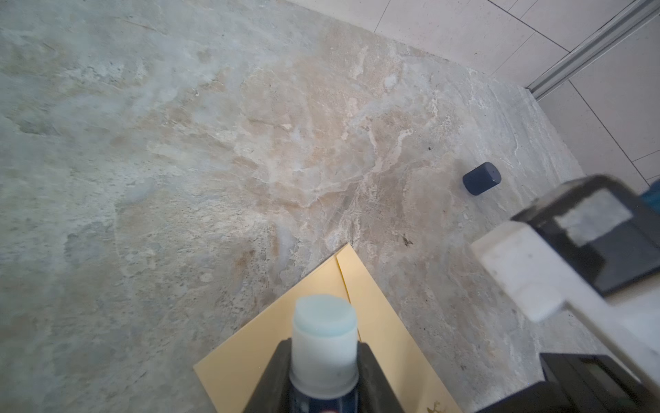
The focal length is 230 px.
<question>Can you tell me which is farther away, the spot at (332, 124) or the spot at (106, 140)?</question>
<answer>The spot at (332, 124)</answer>
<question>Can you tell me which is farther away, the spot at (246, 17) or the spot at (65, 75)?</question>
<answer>The spot at (246, 17)</answer>
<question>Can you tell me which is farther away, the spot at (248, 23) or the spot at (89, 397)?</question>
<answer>The spot at (248, 23)</answer>
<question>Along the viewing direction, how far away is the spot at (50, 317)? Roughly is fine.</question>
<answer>~9 cm</answer>
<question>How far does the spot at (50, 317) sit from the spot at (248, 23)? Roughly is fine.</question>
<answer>~25 cm</answer>
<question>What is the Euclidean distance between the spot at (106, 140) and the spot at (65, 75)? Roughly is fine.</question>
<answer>~5 cm</answer>
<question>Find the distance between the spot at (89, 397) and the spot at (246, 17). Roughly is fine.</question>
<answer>~28 cm</answer>
